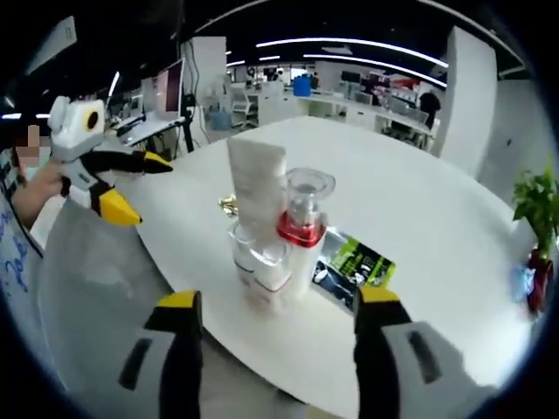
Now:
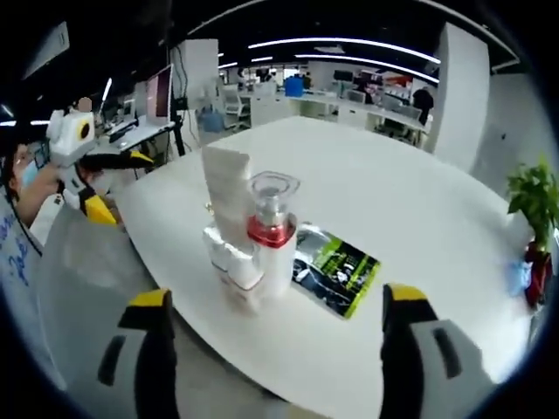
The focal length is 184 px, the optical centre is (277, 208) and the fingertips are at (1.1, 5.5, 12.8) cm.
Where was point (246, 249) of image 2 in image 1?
[276, 248]
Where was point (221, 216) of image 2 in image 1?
[246, 214]
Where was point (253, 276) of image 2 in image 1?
[281, 276]
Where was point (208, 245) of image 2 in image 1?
[232, 244]
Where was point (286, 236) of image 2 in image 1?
[319, 236]
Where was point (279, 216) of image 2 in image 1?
[312, 214]
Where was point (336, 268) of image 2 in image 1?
[353, 269]
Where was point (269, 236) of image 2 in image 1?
[302, 235]
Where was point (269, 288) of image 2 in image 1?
[292, 289]
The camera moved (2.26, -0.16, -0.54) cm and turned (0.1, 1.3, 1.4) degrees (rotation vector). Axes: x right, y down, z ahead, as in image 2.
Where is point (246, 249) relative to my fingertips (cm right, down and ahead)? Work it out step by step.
Same point in image 1: (276, 248)
Lens distortion: small
Without the rotation = (276, 248) rotated by (-0.1, -1.3, -1.4) degrees = (273, 248)
Disparity in x = 273 - 246 = 27 px
Pixels from centre = 273 - 277 = -4 px
Depth = (focal length * move right - pixels from centre * move ahead) / disparity = (184 * 2.26 - (-4) * (-0.54)) / 27 = (415.84 - 2.16) / 27 = 413.68 / 27 = 15.3 cm
Right of the camera: about -2.7 cm
Down from the camera: about 3.5 cm
From the fingertips = (right, down, depth) - fingertips = (-2.7, 3.5, 15.3) - (1.1, 5.5, 12.8) = (-3.8, -2.0, 2.5) cm
Between the fingers? no
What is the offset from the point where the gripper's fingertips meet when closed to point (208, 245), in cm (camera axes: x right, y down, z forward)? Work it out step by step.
Same point in image 1: (232, 244)
Lens distortion: too large to triangulate
Depth: about 16.3 cm
Right of the camera: about -6.6 cm
Down from the camera: about 3.6 cm
From the fingertips = (right, down, depth) - fingertips = (-6.6, 3.6, 16.3) - (1.1, 5.5, 12.8) = (-7.7, -1.9, 3.5) cm
Between the fingers? no
